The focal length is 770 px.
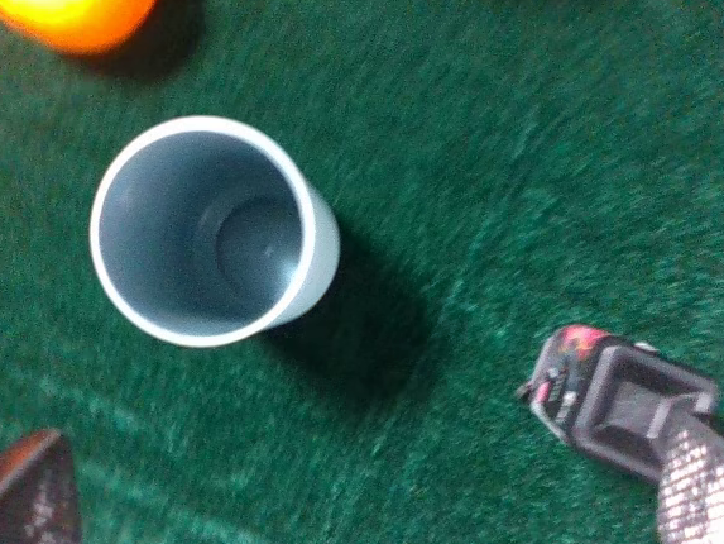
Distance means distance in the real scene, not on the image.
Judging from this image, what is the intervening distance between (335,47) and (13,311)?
0.627 ft

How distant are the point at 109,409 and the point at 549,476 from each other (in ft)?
0.651

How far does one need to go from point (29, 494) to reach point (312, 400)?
253mm

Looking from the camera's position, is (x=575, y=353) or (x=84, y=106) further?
(x=84, y=106)

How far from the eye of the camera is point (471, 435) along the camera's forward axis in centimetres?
33.8

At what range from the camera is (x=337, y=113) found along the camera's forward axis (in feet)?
1.143

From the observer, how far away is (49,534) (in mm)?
99

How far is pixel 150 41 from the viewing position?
0.355 meters

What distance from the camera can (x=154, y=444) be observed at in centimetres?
34.9

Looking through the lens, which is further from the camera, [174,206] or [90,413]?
[90,413]

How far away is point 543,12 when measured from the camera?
1.135ft

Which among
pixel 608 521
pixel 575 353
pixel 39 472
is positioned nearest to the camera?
pixel 39 472

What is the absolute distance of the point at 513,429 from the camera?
0.337 metres

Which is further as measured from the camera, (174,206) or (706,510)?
(174,206)

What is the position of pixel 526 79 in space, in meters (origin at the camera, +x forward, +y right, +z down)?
(0.344, 0.073, -0.085)

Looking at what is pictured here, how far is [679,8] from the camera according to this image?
0.342 m

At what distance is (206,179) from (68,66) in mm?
105

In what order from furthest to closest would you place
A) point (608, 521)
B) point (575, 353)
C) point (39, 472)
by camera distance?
point (608, 521), point (575, 353), point (39, 472)

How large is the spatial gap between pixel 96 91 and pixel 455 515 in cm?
25.0

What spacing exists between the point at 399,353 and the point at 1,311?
0.184 meters

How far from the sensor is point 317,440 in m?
0.344

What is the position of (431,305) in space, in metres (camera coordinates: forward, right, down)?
(0.342, 0.031, 0.015)

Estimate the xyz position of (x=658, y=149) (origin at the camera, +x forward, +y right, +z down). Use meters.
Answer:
(0.338, 0.128, -0.053)
